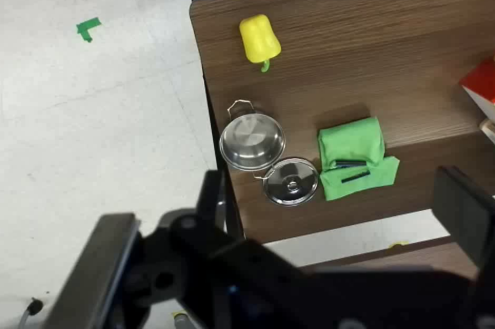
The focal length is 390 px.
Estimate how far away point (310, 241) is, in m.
1.598
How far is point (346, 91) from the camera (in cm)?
60.3
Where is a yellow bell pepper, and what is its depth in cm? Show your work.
Location: (259, 39)
Edge pixels: (245, 48), (276, 38)
Size in pixels = √((276 − 245)² + (48 − 38)²) = 33 px
Actual size ≈ 4.5 cm
Distance from the camera = focal length × actual size ÷ size in pixels = 390 × 4.5 ÷ 33 = 53.2 cm
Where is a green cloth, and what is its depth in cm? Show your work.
Location: (350, 141)
Edge pixels: (321, 166), (384, 150)
Size in pixels = √((384 − 321)² + (166 − 150)²) = 65 px
Actual size ≈ 10.7 cm
Distance from the camera = focal length × actual size ÷ size in pixels = 390 × 10.7 ÷ 65 = 64.2 cm
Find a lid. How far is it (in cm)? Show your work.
Location: (292, 177)
Edge pixels: (263, 181), (318, 181)
Size in pixels = 318 − 263 = 55 px
Actual size ≈ 9.7 cm
Distance from the camera = focal length × actual size ÷ size in pixels = 390 × 9.7 ÷ 55 = 68.8 cm
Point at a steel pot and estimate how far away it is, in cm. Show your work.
Location: (252, 141)
Edge pixels: (230, 164), (267, 115)
Size in pixels = √((267 − 230)² + (164 − 115)²) = 61 px
Actual size ≈ 10.0 cm
Distance from the camera = focal length × actual size ÷ size in pixels = 390 × 10.0 ÷ 61 = 63.9 cm
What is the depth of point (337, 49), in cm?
57.0
